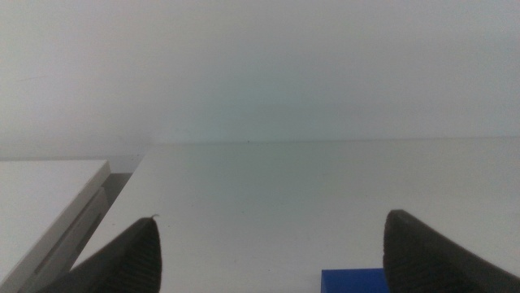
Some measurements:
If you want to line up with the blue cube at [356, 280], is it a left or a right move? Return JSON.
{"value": "right"}
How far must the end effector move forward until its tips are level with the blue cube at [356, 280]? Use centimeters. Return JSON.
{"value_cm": 14.1}
